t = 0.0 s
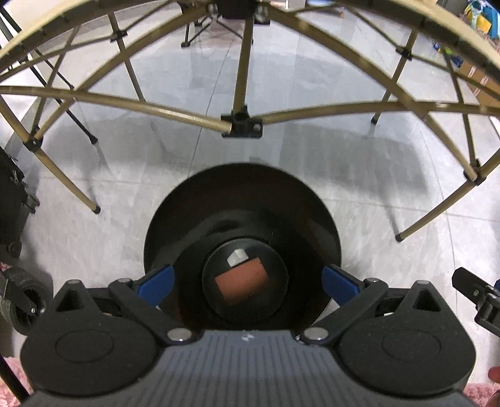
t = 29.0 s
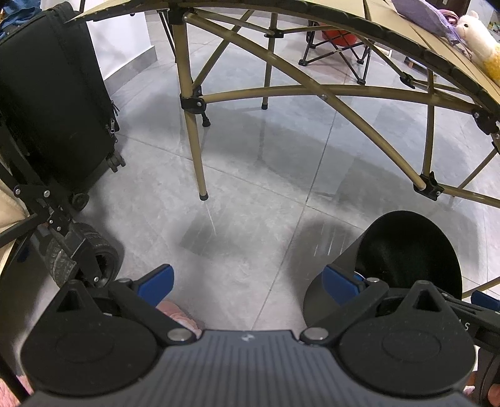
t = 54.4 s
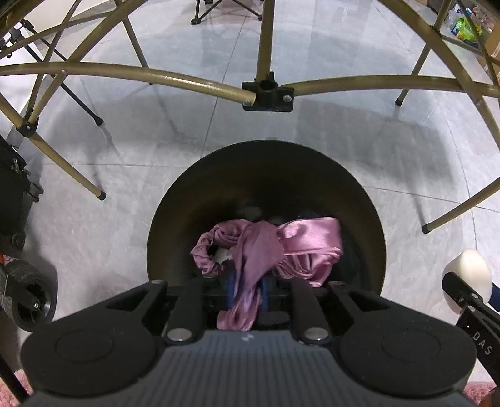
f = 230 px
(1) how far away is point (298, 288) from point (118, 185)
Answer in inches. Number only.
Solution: 22.4
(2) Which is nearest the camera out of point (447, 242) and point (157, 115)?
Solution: point (447, 242)
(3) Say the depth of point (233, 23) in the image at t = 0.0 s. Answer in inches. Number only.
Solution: 39.9
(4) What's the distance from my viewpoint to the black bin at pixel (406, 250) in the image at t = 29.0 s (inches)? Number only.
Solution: 13.9
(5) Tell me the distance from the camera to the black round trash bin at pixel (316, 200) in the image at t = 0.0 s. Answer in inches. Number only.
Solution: 10.4
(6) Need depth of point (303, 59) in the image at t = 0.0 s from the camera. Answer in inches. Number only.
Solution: 33.3
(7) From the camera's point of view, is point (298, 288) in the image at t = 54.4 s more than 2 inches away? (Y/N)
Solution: Y
